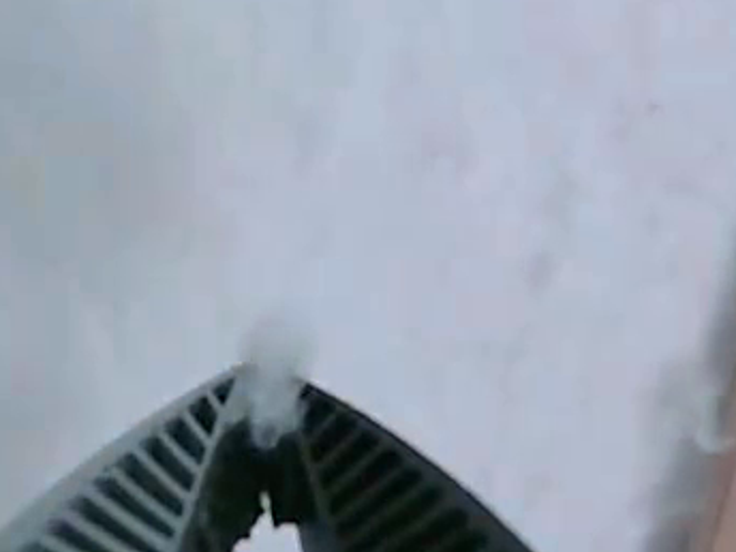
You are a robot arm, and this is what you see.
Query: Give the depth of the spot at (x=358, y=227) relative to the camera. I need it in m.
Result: 0.162
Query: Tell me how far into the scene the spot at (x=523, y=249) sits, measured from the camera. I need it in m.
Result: 0.165
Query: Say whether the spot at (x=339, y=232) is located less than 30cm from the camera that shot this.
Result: yes
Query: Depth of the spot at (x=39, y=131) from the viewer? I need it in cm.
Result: 15.7
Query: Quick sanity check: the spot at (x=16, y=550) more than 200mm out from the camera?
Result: no
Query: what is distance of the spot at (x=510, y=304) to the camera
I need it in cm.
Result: 16.6
